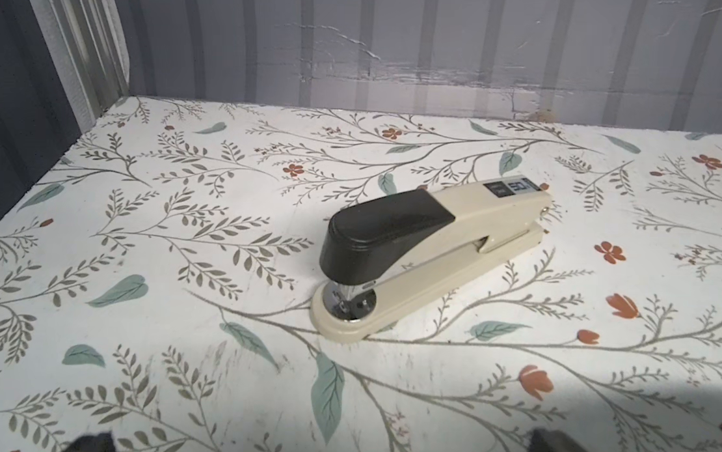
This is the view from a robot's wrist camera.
If I'm looking through this camera, how far away is the beige stapler at column 428, row 248? No need to be exact. Say it as you would aloud.
Answer: Nine inches
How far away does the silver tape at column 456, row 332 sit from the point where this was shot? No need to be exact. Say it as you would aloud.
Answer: Not in the image
Tell me how far into the scene the spot at pixel column 707, row 413 sits, measured from the camera. No need to be exact. Say it as you would aloud.
Answer: Nine inches
